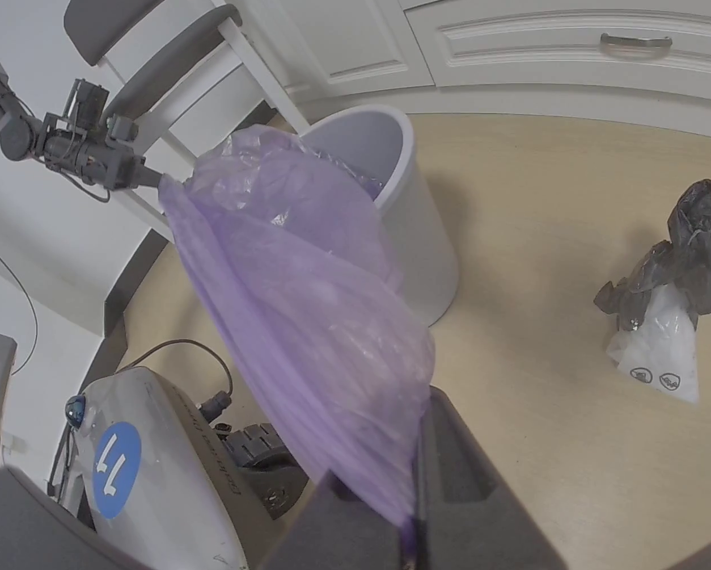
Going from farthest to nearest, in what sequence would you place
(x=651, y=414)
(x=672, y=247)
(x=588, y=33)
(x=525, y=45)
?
(x=525, y=45) → (x=588, y=33) → (x=651, y=414) → (x=672, y=247)

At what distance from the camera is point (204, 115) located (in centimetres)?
108.6

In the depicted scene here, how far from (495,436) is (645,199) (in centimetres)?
38.3

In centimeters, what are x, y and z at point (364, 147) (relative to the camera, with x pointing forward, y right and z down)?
(33.4, 0.7, -16.7)

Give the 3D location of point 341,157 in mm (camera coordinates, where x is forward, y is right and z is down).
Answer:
(359, -21, -163)

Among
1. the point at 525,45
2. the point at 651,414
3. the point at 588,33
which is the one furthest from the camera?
the point at 525,45

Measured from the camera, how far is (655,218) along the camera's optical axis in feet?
0.866

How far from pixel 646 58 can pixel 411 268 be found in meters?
0.470

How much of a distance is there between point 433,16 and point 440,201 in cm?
34.9

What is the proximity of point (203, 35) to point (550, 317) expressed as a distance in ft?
2.017

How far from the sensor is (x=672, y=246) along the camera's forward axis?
16.5 centimetres

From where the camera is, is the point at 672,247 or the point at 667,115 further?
the point at 667,115

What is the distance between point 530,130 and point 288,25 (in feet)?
2.195

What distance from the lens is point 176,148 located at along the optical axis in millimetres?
740

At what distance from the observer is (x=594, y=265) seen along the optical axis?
301mm

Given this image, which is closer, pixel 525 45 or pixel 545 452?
pixel 545 452

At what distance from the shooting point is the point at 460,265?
41.7 centimetres

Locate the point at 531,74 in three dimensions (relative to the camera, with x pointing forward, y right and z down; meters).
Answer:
(0.369, 0.300, -0.363)

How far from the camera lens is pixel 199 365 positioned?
2.119 ft

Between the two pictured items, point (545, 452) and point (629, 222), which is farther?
point (629, 222)

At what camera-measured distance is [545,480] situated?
0.244 meters

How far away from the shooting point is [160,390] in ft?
0.962

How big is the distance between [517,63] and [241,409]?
0.798 m
